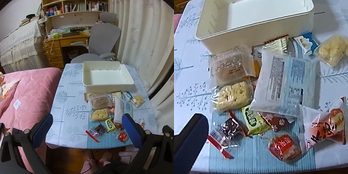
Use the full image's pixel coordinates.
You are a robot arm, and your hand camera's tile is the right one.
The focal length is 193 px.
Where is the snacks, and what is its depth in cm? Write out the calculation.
Location: (271, 83)
Edge pixels: (257, 79), (315, 91)
Apparent span = √((315 − 257)² + (91 − 79)²) = 59 px
Actual span ≈ 12.3 cm
Distance from the camera = focal length × actual span / apparent span = 193 × 12.3 / 59 = 40.2 cm
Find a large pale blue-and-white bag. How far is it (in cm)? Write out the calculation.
Location: (286, 80)
Edge pixels: (257, 79), (315, 90)
Apparent span = √((315 − 257)² + (90 − 79)²) = 59 px
Actual span ≈ 12.3 cm
Distance from the camera = focal length × actual span / apparent span = 193 × 12.3 / 59 = 40.2 cm
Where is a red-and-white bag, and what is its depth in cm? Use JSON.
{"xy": [327, 128], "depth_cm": 31.5}
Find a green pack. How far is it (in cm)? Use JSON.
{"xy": [253, 119], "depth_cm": 38.7}
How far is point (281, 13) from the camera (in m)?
0.579
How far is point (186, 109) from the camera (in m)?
0.445
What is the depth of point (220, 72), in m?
0.418
